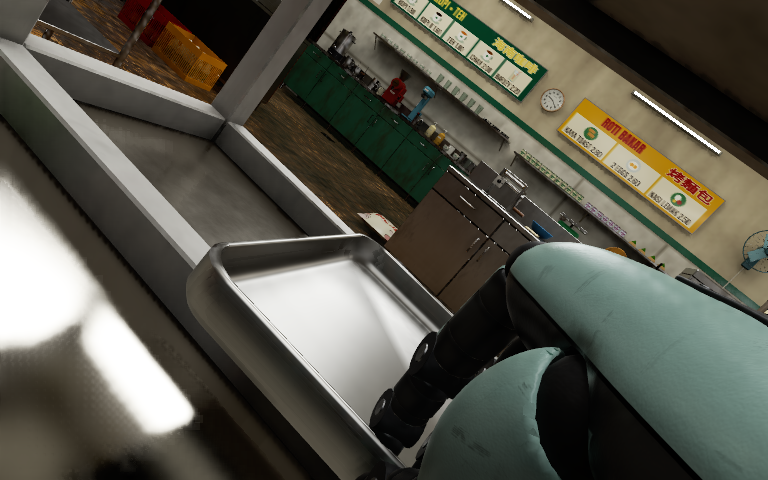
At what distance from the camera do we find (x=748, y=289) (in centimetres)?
598.3

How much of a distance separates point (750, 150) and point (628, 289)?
0.436m

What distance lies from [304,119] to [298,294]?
21.533 feet

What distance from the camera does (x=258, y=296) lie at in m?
0.229

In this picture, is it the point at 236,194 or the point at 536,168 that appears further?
the point at 536,168

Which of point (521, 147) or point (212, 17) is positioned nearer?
point (212, 17)

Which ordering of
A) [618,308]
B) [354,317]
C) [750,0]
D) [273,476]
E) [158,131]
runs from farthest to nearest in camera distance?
[158,131] > [750,0] > [354,317] > [273,476] > [618,308]

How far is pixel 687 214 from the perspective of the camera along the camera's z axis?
616.5 centimetres

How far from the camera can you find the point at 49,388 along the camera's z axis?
205 mm

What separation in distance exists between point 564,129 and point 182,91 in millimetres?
4742

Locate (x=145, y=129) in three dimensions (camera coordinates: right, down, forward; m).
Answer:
(-0.226, -0.105, 0.498)

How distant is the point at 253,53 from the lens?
590mm

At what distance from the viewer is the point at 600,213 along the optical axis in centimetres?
635.1

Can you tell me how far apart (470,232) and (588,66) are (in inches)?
171.78

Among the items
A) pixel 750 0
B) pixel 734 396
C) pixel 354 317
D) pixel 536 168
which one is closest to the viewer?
pixel 734 396

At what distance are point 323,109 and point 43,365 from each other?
7152 mm

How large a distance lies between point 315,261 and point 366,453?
5.97 inches

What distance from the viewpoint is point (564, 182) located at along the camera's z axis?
652.6 cm

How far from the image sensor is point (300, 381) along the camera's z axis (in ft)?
0.575

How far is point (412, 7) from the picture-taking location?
7.328 metres

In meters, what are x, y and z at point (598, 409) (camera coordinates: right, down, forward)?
(0.031, 0.024, 0.075)

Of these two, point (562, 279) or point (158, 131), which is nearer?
point (562, 279)

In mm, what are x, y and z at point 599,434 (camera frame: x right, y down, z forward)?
(30, 27, 73)
